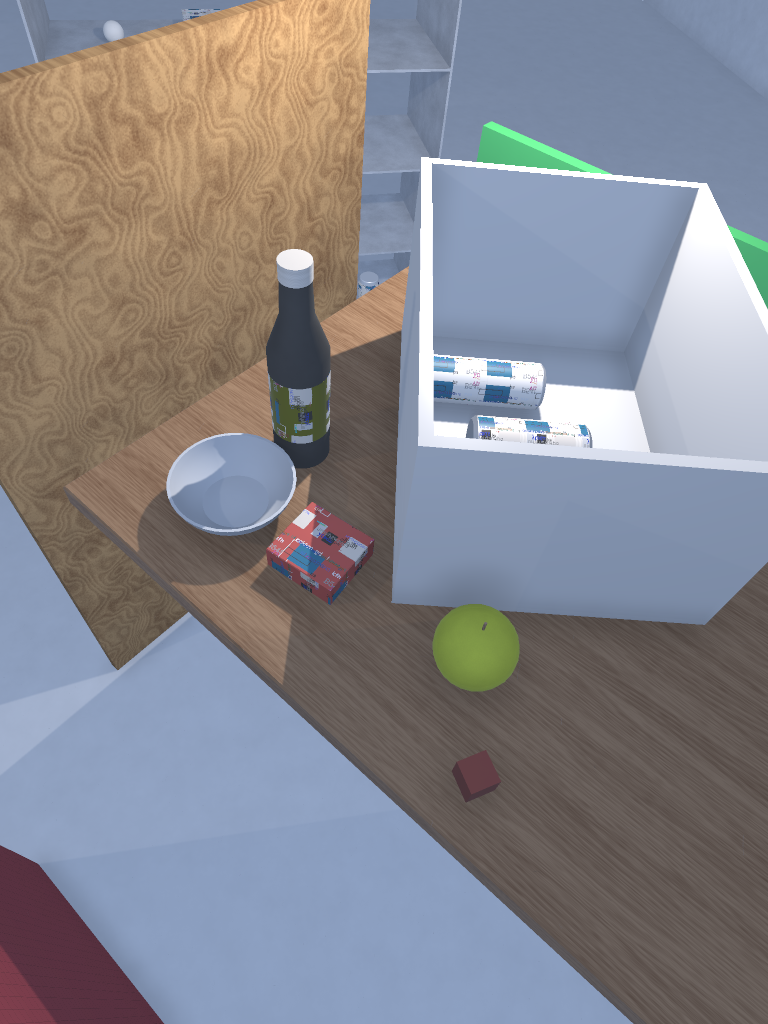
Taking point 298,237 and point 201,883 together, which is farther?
point 201,883

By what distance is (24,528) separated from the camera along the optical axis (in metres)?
1.545

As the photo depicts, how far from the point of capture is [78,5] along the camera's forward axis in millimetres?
3402

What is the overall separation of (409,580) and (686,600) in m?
0.251

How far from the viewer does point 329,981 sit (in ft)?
3.548

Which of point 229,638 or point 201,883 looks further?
point 201,883

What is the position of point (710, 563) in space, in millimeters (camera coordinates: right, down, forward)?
(270, 43, 554)

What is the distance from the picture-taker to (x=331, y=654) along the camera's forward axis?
1.951ft

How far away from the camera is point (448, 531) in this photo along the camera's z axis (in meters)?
0.532

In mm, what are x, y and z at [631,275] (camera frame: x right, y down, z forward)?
(288, -275, 779)

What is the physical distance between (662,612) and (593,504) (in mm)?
192

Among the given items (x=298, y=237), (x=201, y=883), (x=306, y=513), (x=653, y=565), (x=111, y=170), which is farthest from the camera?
(x=201, y=883)

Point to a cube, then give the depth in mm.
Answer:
(476, 776), 516 mm

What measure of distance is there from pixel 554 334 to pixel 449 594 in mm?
414

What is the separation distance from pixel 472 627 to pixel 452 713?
3.25 inches

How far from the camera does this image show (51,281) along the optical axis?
766mm

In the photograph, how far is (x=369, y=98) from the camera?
118.46 inches

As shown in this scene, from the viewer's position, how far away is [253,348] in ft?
3.651

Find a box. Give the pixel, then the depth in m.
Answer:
[320,552], 0.624 m
